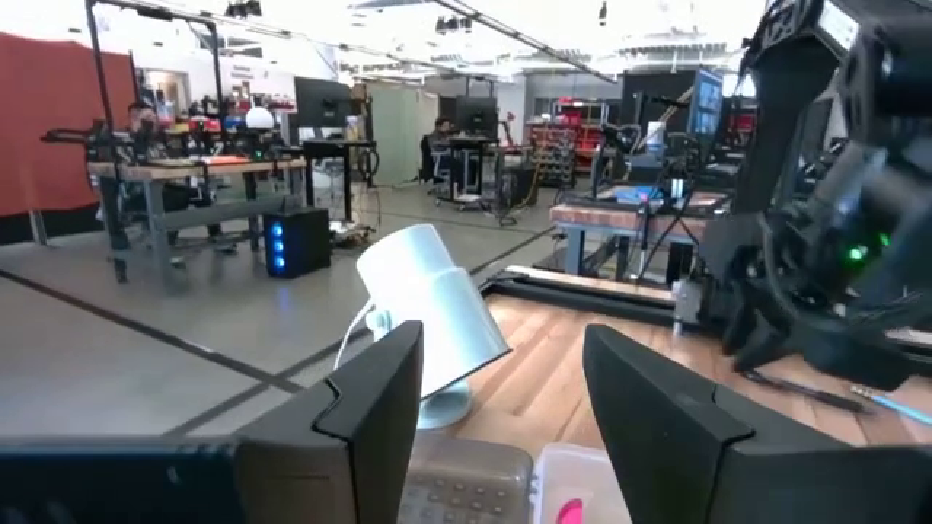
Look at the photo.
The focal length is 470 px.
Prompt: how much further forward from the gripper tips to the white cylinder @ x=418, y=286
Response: 306 millimetres

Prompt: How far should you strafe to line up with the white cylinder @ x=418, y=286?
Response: 58 millimetres left

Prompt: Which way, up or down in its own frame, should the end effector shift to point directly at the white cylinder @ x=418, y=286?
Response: down

